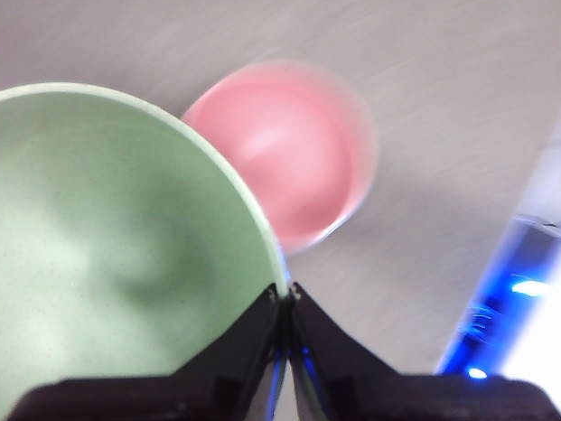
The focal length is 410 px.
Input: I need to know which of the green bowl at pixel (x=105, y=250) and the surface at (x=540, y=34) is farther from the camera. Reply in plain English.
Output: The surface at (x=540, y=34).
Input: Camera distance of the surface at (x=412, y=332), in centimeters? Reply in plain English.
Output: I'd say 36.6 cm.
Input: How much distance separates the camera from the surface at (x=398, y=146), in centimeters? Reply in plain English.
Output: 40.0 cm.
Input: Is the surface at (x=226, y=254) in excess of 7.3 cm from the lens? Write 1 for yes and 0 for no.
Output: 1
